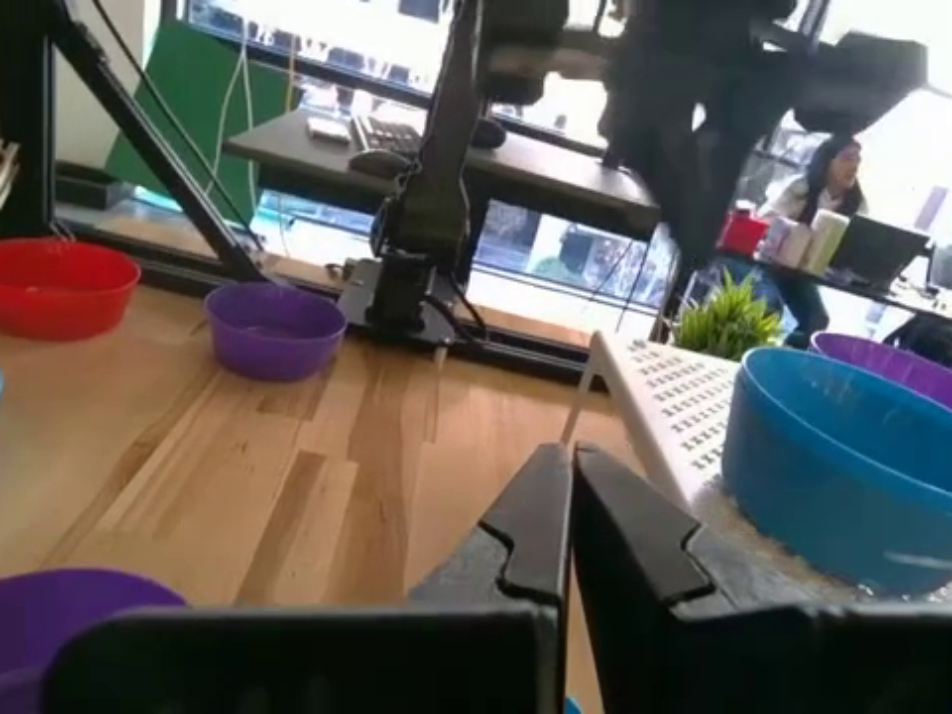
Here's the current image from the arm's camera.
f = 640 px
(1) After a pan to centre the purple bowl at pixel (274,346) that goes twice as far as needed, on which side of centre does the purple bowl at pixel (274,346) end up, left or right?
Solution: right
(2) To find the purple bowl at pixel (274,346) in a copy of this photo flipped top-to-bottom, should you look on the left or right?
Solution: left
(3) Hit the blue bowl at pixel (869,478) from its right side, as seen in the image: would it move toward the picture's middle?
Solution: yes
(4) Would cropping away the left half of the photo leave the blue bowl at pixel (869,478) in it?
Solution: yes
